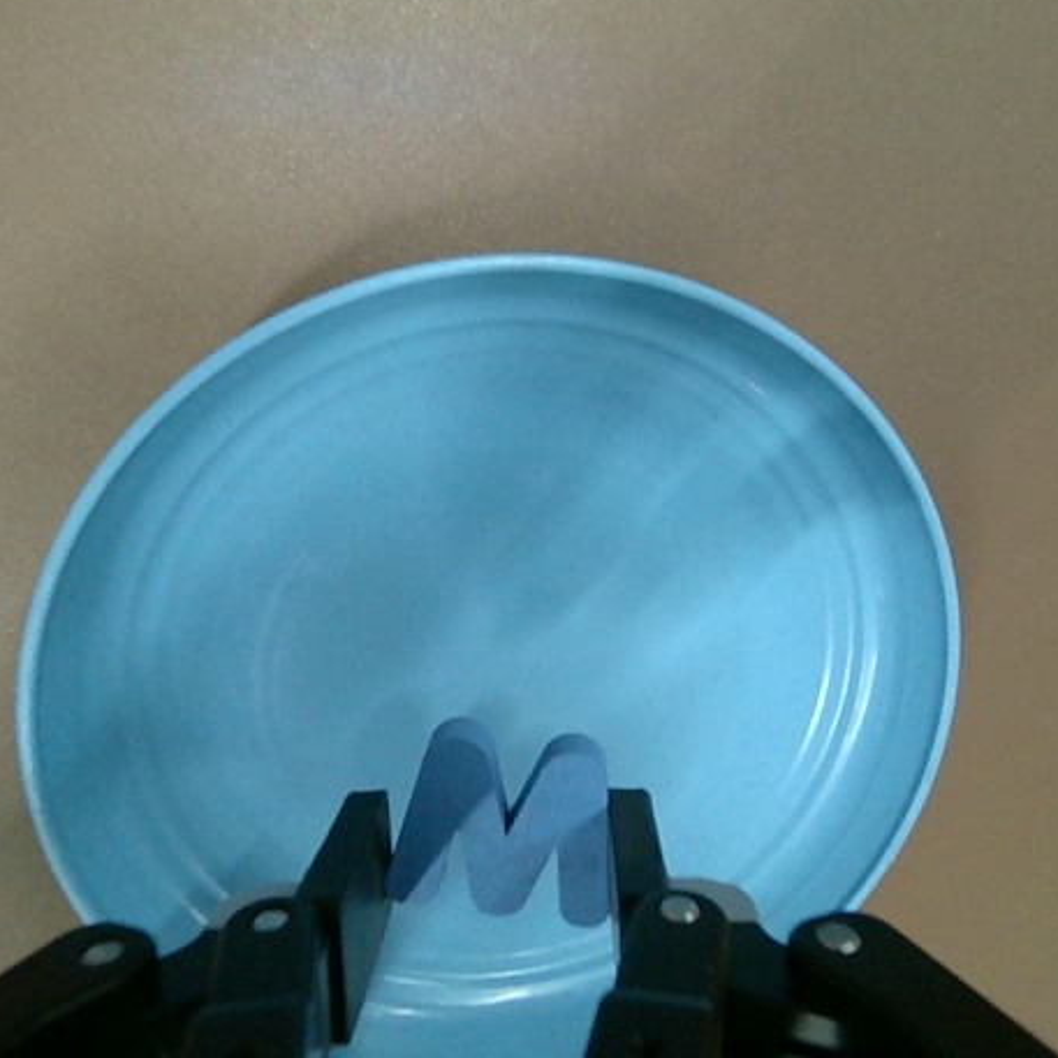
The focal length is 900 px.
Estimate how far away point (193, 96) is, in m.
0.165
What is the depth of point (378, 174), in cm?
17.5
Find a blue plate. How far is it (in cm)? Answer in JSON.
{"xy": [538, 496], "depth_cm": 19.6}
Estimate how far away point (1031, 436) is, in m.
0.217
